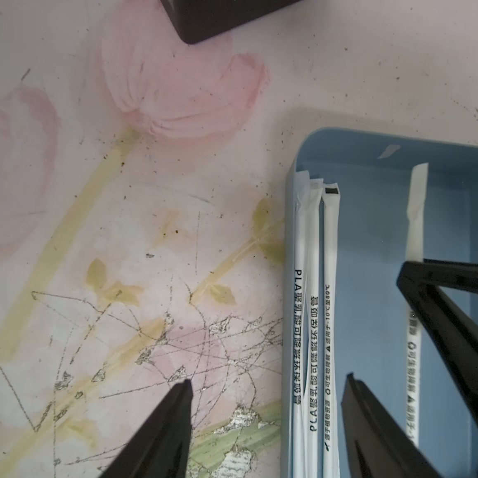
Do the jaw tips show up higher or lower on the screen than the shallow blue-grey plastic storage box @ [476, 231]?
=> lower
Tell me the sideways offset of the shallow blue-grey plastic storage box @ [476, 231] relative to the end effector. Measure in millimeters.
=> right by 176
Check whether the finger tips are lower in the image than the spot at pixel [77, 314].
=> yes
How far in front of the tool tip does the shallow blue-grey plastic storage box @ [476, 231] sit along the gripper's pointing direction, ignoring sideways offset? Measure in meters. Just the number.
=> 0.152
